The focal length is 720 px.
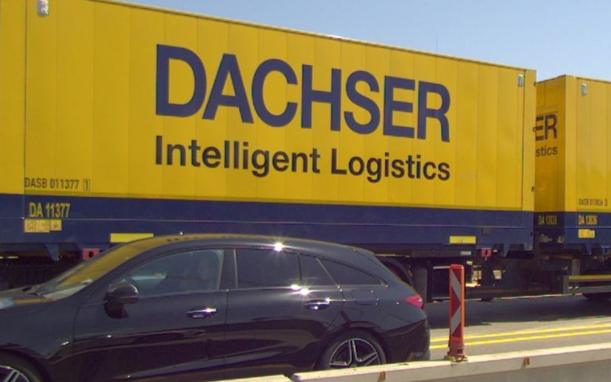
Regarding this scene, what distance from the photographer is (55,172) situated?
837cm

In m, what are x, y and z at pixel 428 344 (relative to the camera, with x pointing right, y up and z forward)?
(1.05, -1.26, 6.09)

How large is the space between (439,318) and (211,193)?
4419mm

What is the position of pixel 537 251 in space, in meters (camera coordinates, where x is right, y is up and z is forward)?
(4.62, -1.13, 14.00)

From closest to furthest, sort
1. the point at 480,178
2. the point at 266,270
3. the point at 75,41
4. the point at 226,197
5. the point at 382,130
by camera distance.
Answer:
the point at 266,270 → the point at 75,41 → the point at 226,197 → the point at 382,130 → the point at 480,178

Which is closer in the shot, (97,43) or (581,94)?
(97,43)

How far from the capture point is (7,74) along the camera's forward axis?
825cm

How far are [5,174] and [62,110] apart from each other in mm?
909

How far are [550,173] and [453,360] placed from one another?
794cm

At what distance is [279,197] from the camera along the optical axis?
9571 mm

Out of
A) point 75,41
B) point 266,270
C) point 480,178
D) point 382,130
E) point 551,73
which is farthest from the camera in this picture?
point 551,73

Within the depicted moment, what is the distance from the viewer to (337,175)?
994cm

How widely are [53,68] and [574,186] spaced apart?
8351 millimetres

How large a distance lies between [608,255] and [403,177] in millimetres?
5005

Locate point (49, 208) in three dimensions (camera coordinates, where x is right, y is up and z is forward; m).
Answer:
(-2.83, -0.19, 8.31)

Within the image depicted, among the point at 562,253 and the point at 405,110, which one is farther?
the point at 562,253

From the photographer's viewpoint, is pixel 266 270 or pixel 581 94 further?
pixel 581 94

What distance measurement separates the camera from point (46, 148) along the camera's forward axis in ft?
27.3

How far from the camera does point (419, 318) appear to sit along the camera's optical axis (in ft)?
17.5

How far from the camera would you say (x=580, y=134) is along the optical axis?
12.1 meters

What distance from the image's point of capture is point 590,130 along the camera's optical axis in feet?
39.9

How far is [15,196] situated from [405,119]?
5.24 meters

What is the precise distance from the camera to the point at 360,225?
1015 cm
